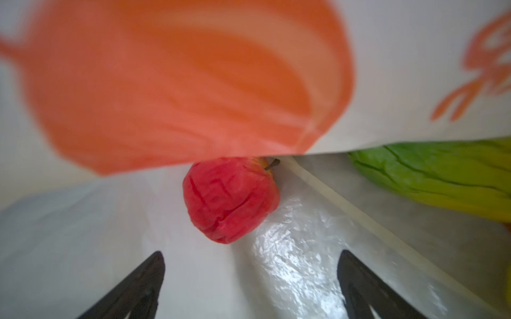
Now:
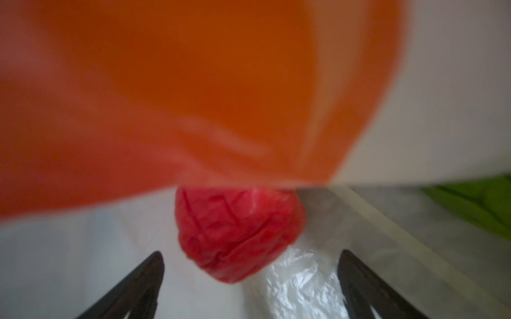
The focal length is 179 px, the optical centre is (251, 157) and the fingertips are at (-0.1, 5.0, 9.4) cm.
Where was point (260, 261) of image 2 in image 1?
[247, 224]
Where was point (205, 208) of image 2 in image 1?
[207, 188]
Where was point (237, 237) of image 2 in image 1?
[230, 206]
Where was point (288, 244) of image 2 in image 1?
[266, 212]
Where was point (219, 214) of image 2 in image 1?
[217, 192]
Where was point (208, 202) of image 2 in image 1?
[209, 184]
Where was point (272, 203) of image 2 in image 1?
[253, 182]
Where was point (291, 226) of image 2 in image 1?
[267, 198]
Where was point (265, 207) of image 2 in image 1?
[248, 185]
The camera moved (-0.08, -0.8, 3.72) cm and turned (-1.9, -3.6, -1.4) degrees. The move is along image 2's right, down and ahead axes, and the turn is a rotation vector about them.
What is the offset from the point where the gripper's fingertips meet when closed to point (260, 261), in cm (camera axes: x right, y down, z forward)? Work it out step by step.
Same point in image 1: (247, 224)
Lens distortion: small
With the camera's turn undone = (247, 224) rotated by (1.9, 3.6, 1.4) degrees = (257, 217)
Parallax in y = 217 - 261 = -44 px
Pixels from centre = 217 - 157 = 60 px
Depth = (focal length · move down - pixels from centre · move ahead) / parallax = (179 · (-0.8) - 60 · 3.72) / (-44) = (-143.2 - 223.2) / (-44) = -366.4 / (-44) = 8.3 cm
Right of the camera ≈ 0.4 cm
Down from the camera ≈ 4.5 cm
Offset = (right, down, depth) - fingertips = (0.4, 4.5, 8.3) - (-0.1, 5.0, 9.4) = (0.5, -0.5, -1.1) cm
Between the fingers? yes
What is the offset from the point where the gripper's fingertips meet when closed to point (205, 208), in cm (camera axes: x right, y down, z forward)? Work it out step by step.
Same point in image 1: (207, 188)
Lens distortion: small
With the camera's turn undone = (207, 188) rotated by (1.9, 3.6, 1.4) degrees = (218, 181)
Parallax in y = 181 - 208 = -27 px
Pixels from centre = 181 - 157 = 24 px
Depth = (focal length · move down - pixels from centre · move ahead) / parallax = (179 · (-0.8) - 24 · 3.72) / (-27) = (-143.2 - 89.28) / (-27) = -232.48 / (-27) = 8.6 cm
Right of the camera = (x - centre x) · depth / focal length = (205 - 251) · 8.6 / 179 = -2.2 cm
Down from the camera = (y - centre y) · depth / focal length = (208 - 157) · 8.6 / 179 = 2.5 cm
Offset = (right, down, depth) - fingertips = (-2.2, 2.5, 8.6) - (-0.1, 5.0, 9.4) = (-2.1, -2.5, -0.8) cm
Between the fingers? no
